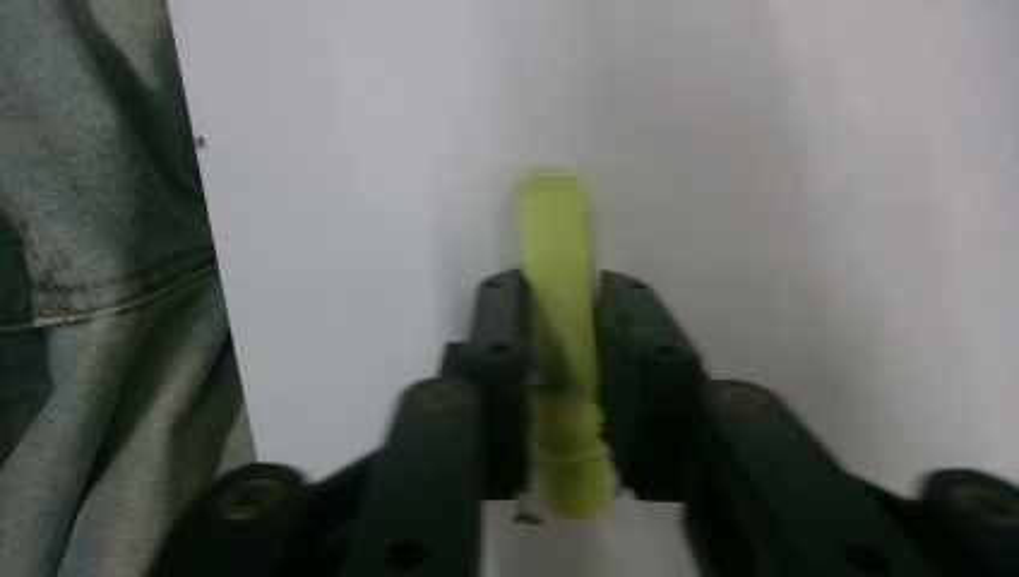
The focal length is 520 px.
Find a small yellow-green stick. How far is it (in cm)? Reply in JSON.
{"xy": [570, 455], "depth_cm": 9.1}
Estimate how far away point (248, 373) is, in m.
0.114
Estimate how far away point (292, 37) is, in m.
0.112
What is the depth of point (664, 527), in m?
0.108
